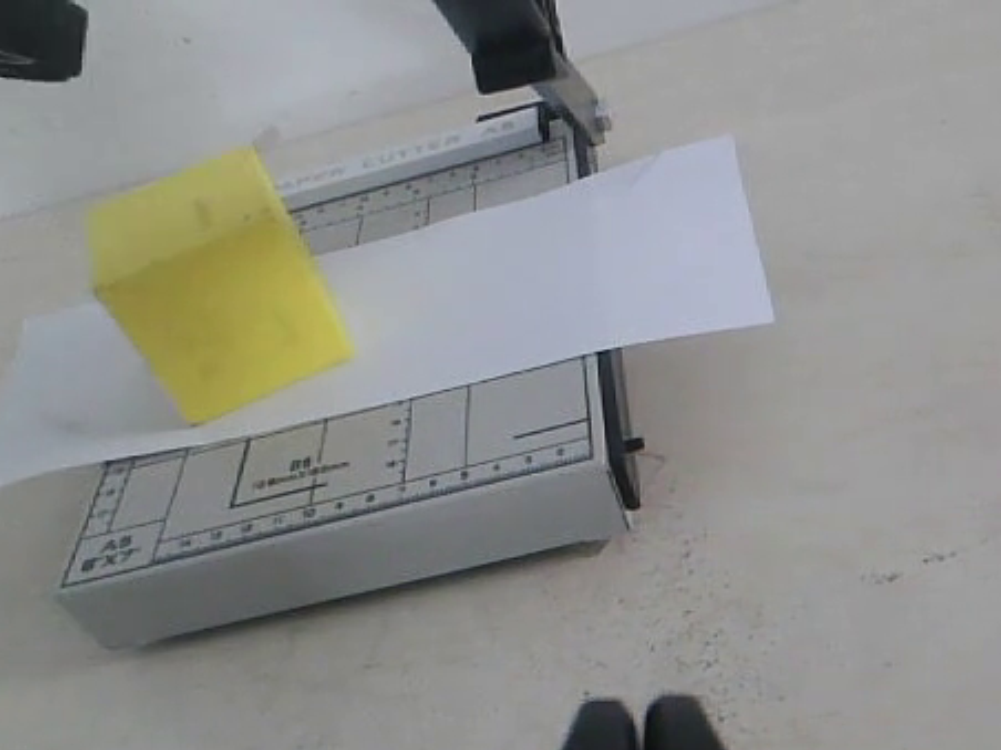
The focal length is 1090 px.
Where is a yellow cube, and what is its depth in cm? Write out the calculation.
Position in the image: (200, 259)
Edges: (162, 180), (259, 396)
Size in pixels = sqrt((259 - 162)^2 + (396 - 180)^2) = 237 px
Actual size ≈ 8.0 cm
Distance from the camera = focal length * actual size / size in pixels = 1090 * 8.0 / 237 = 36.8 cm
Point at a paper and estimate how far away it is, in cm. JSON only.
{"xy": [630, 255], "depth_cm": 38.7}
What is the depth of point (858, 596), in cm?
31.2
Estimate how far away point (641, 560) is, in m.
0.342
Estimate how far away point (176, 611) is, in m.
0.351
